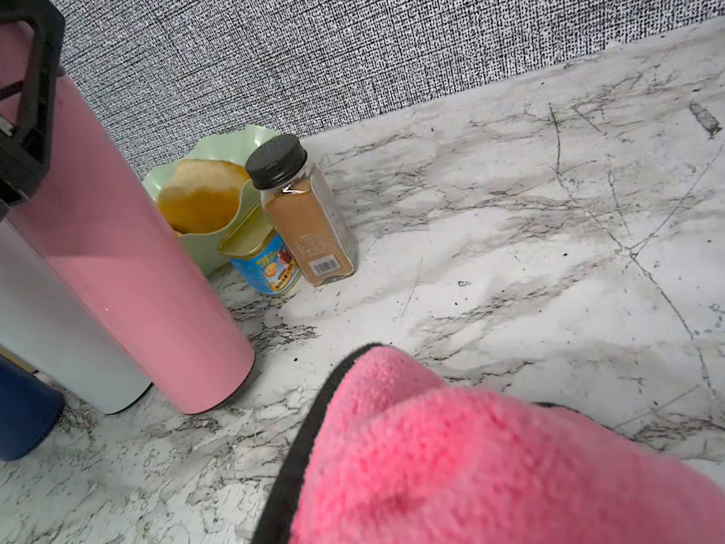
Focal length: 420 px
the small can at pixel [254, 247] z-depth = 338 mm
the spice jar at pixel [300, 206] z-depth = 297 mm
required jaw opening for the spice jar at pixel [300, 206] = 47 mm
